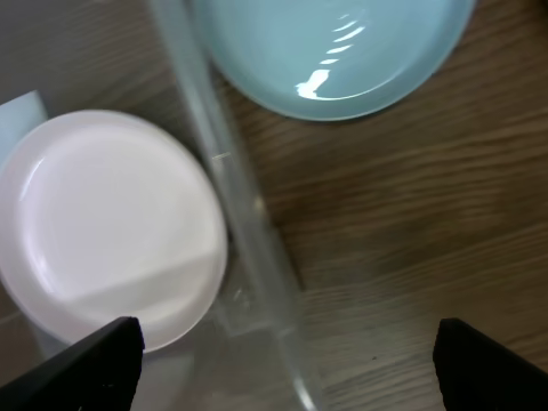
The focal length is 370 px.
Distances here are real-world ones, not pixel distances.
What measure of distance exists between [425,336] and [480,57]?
213 mm

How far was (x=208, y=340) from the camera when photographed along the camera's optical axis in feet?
1.056

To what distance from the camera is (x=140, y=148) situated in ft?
0.951

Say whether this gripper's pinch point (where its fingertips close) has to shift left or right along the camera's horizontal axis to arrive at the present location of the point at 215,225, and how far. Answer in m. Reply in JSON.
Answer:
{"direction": "left", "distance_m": 0.048}

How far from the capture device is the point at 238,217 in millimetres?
298

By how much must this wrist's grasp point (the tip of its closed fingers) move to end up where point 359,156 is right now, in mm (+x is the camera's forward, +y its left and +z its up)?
(181, -62, 71)

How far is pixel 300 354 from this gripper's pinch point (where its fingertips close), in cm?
23.6

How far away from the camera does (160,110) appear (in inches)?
11.43

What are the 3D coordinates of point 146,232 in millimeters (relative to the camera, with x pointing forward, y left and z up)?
(302, 103, -22)

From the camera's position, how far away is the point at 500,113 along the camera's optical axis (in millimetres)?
256

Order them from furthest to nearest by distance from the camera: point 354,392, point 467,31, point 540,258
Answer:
1. point 354,392
2. point 540,258
3. point 467,31

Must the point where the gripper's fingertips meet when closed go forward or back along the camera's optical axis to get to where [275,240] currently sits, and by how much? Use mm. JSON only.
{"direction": "forward", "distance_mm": 202}

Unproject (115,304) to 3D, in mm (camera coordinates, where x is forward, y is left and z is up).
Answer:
(318, 135, -84)

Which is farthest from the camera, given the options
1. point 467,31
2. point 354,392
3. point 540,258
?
point 354,392

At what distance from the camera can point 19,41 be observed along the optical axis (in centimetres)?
29.5

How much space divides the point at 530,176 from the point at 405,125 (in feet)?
0.317

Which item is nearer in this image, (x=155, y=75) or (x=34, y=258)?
(x=155, y=75)

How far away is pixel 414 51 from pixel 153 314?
0.947 feet

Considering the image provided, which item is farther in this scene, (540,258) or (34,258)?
(34,258)

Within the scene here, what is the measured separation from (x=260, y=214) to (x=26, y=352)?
0.265 meters

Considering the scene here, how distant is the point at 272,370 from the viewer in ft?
1.044

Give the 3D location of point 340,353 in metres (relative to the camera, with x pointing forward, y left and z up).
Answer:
(0.306, -0.056, -0.123)

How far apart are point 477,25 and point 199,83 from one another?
202mm

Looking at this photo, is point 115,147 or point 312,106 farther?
point 115,147

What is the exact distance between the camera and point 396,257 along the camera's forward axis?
11.24 inches

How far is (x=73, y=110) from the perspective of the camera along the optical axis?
0.982ft

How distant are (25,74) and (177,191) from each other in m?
0.157
